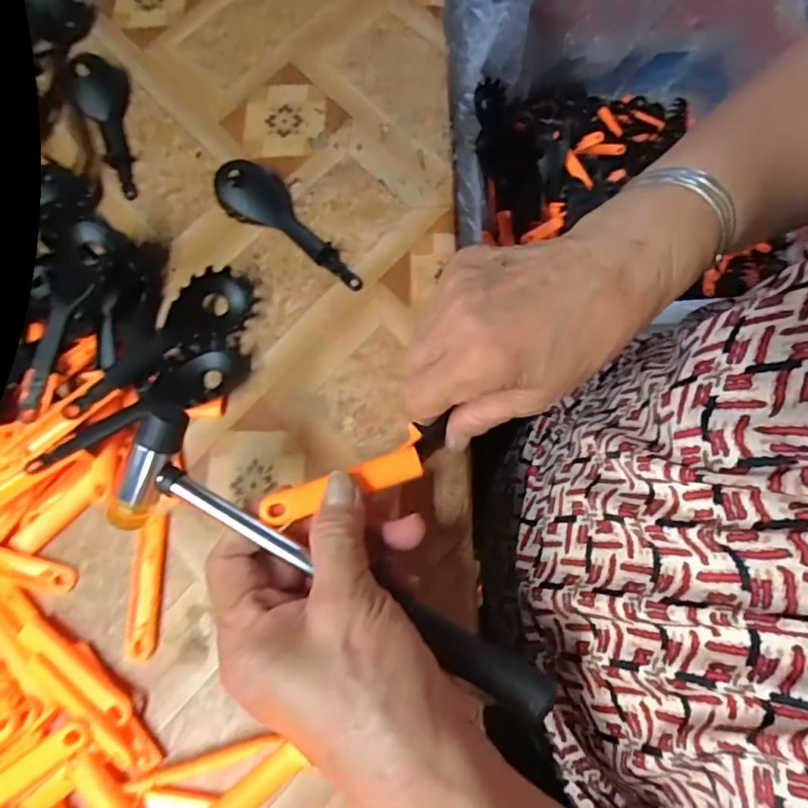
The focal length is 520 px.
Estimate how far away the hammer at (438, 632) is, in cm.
22.5
